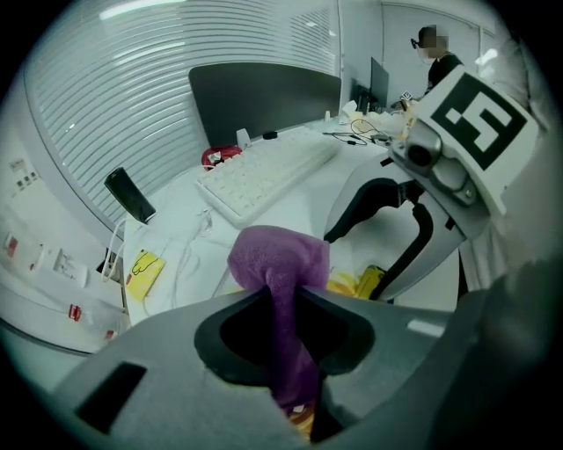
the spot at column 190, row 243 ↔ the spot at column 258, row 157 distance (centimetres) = 18.8
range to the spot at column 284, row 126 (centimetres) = 45.8
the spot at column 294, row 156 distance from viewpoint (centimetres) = 24.6
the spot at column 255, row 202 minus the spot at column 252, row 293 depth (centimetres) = 9.2
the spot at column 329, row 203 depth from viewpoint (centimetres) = 20.0
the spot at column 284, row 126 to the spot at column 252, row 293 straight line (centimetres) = 57.4
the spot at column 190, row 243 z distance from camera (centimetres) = 16.9
